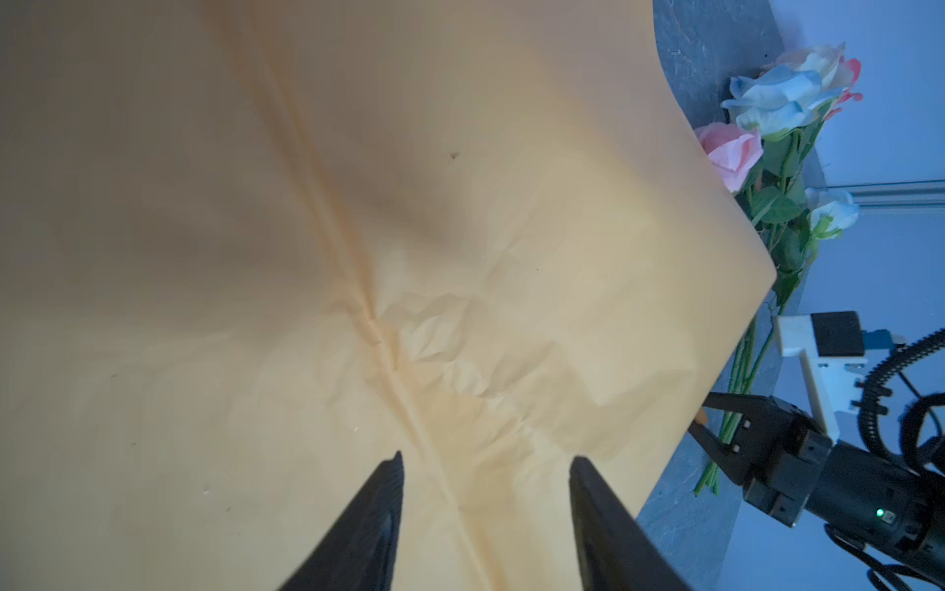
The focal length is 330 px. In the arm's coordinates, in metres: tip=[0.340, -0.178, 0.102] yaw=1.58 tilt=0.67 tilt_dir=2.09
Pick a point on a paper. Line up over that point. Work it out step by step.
Paper: pixel (365, 228)
Spot straight below the gripper: (374, 376)
Gap right in the image ≈ -0.001 m
Gap up in the image ≈ 0.067 m
Image right, in the arm's axes = (cos(yaw), sin(yaw)) = (cos(1.58), sin(1.58)) = (-0.009, 1.000)
Image up, in the arm's axes = (-sin(yaw), cos(yaw)) = (-1.000, -0.009)
Move = gap right × image right + gap up × image up = -0.001 × (-0.009, 1.000) + 0.067 × (-1.000, -0.009) = (-0.067, -0.002) m
Target = tip + move = (0.340, -0.178) + (-0.067, -0.002) = (0.273, -0.180) m
Distance to move = √((-0.067)² + (-0.002)²) = 0.067 m
Lined up before moving (within 0.02 m)? 0.067 ≥ 0.02, so no
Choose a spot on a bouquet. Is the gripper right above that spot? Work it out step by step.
Bouquet: pixel (782, 105)
Spot straight below the gripper: (374, 376)
Gap right in the image ≈ 0.332 m
Gap up in the image ≈ 0.163 m
Image right, in the arm's axes = (cos(yaw), sin(yaw)) = (cos(1.58), sin(1.58)) = (-0.009, 1.000)
Image up, in the arm's axes = (-sin(yaw), cos(yaw)) = (-1.000, -0.009)
Move = gap right × image right + gap up × image up = 0.332 × (-0.009, 1.000) + 0.163 × (-1.000, -0.009) = (-0.166, 0.331) m
Target = tip + move = (0.340, -0.178) + (-0.166, 0.331) = (0.174, 0.153) m
Distance to move = √((-0.166)² + 0.331²) = 0.370 m
Lined up (within 0.02 m)? 0.370 ≥ 0.02, so no
